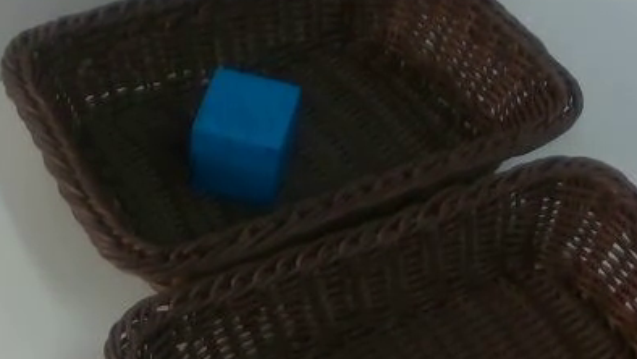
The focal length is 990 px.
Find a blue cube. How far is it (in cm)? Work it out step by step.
Location: (241, 144)
Edge pixels: (227, 196), (257, 76)
Span in the image = sqrt((257 - 227)**2 + (196 - 76)**2) = 124 px
Actual span ~ 6.8 cm
Distance = focal length * actual span / span in the image = 990 * 6.8 / 124 = 54.3 cm
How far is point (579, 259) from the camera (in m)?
0.540
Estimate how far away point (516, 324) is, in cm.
52.9
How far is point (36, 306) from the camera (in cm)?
53.4
